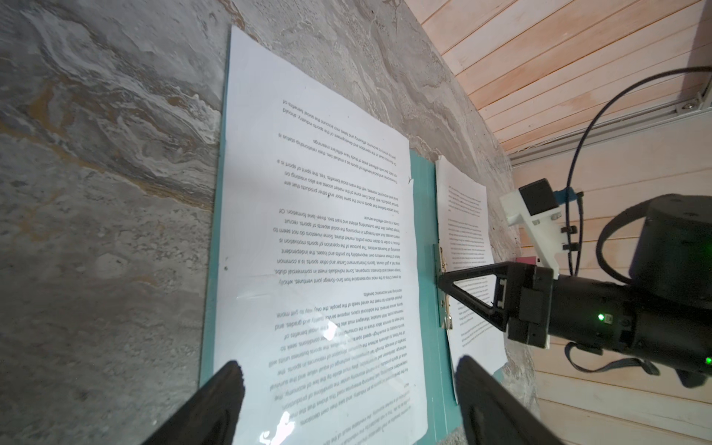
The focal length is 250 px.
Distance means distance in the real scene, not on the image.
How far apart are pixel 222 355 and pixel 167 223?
70mm

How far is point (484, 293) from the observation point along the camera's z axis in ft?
1.33

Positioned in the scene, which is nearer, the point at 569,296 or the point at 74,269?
the point at 74,269

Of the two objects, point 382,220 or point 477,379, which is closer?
point 477,379

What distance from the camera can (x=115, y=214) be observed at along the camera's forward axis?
0.361 feet

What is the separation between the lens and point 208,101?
0.476 feet

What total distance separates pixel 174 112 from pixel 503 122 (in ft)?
2.49

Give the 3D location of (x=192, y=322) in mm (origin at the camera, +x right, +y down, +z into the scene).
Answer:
(-78, 44, 125)

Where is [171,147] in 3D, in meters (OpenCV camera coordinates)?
(-0.091, -0.040, 0.129)

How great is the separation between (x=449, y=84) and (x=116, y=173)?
0.49m

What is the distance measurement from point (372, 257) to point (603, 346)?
0.687 ft

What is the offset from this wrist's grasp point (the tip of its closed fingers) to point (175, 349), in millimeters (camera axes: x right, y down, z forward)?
(-82, 3, 25)

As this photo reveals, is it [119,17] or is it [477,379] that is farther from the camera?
[119,17]

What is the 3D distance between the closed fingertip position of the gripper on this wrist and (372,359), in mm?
130

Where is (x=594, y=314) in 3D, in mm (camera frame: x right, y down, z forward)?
(210, 67, 212)

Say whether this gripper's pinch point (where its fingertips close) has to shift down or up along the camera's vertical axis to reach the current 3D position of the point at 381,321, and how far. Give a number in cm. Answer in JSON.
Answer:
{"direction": "down", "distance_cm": 2.7}

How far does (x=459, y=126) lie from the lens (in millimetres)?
459

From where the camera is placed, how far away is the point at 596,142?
0.67 metres

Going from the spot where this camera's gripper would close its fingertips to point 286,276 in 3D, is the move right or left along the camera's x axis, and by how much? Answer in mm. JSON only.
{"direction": "left", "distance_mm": 40}

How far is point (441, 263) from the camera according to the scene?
1.041 feet

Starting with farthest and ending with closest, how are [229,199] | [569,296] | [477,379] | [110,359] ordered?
[569,296], [229,199], [110,359], [477,379]

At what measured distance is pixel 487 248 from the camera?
1.557 ft

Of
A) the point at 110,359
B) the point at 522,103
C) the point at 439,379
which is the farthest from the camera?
the point at 522,103

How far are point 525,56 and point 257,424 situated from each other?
2.207 ft

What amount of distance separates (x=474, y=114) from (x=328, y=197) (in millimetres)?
488

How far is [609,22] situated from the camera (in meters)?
0.43

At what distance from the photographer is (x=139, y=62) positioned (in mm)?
124
